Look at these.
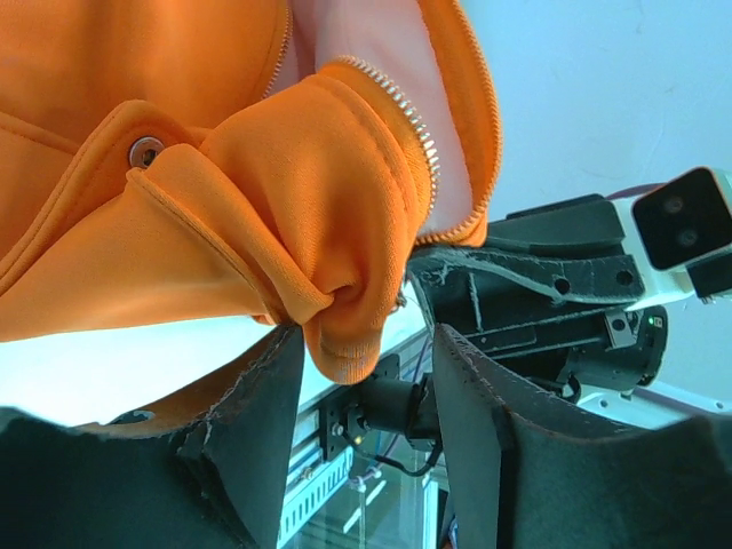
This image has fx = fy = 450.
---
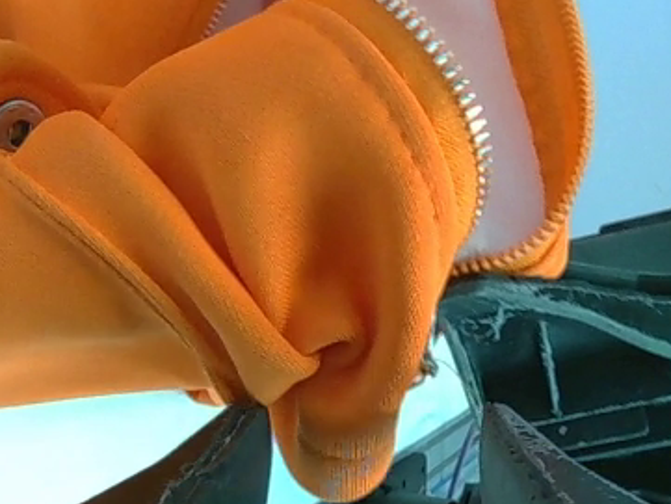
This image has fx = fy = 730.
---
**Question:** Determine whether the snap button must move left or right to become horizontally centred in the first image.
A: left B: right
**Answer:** B

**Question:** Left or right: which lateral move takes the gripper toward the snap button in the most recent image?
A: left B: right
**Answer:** A

